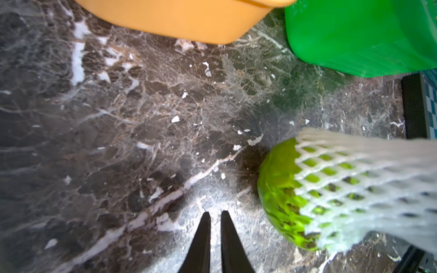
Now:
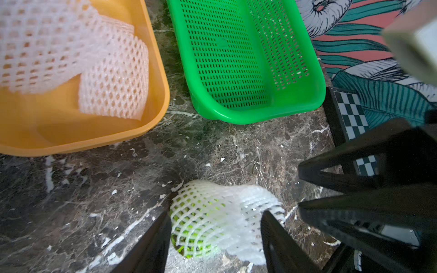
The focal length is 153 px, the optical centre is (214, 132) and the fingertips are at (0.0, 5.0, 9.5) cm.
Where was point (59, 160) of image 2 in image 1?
[97, 36]
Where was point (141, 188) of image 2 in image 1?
[212, 126]
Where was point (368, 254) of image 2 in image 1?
out of view
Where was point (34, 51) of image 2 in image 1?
out of view
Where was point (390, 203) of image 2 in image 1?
out of view
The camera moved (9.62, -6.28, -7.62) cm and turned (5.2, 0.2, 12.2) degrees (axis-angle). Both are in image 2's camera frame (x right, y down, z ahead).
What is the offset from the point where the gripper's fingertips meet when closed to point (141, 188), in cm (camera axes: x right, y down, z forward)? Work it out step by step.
Match in image 1: (212, 126)
Lens distortion: small
With the camera's turn undone = (212, 126) rotated by (-5.2, -0.2, -12.2) degrees = (212, 140)
Disparity in x = 212 − 141 = 71 px
Pixels from centre = 212 − 214 = -2 px
Depth = (focal length × move right − pixels from centre × move ahead) ÷ disparity = (153 × 9.62 − (-2) × (-7.62)) ÷ 71 = (1471.86 − 15.24) ÷ 71 = 1456.62 ÷ 71 = 20.5 cm
Right of the camera ≈ -9.7 cm
Down from the camera ≈ 7.0 cm
From the fingertips = (right, down, depth) − fingertips = (-9.7, 7.0, 20.5) − (0.0, 5.0, 9.5) = (-9.7, 2.0, 11.0) cm
If I closed now, would that point be between the fingertips? no
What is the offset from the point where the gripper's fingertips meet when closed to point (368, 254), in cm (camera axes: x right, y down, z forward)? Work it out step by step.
Match in image 1: out of view, so can't triangulate
Depth ≈ 9.6 cm
Right of the camera ≈ 9.7 cm
Down from the camera ≈ 7.1 cm
From the fingertips = (right, down, depth) − fingertips = (9.7, 7.1, 9.6) − (0.0, 5.0, 9.5) = (9.7, 2.1, 0.1) cm
If I closed now, would that point be between the fingertips? no
